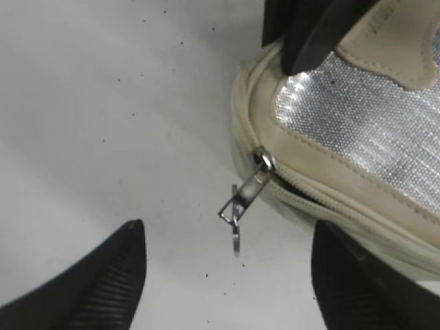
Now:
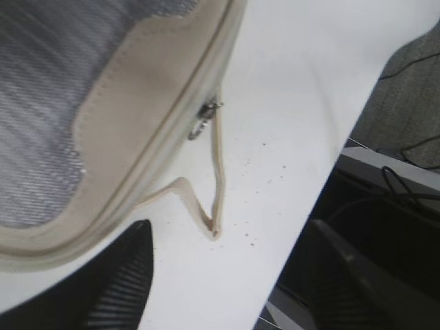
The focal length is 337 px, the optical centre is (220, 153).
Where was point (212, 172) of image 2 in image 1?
out of view
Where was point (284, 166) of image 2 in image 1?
out of view
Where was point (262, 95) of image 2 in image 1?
out of view
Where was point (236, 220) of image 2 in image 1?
out of view
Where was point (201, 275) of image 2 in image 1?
out of view
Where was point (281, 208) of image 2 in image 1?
out of view
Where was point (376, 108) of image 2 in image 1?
out of view
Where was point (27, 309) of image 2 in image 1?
on the gripper
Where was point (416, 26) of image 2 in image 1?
out of view
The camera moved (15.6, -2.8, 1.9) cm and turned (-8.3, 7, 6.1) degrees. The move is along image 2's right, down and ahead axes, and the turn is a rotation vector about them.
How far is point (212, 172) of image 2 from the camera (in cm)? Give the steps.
In image 1: out of view, so can't triangulate
Depth by eye ≈ 26.2 cm
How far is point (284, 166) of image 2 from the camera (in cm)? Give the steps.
In image 1: out of view, so can't triangulate
Depth by eye ≈ 26.8 cm
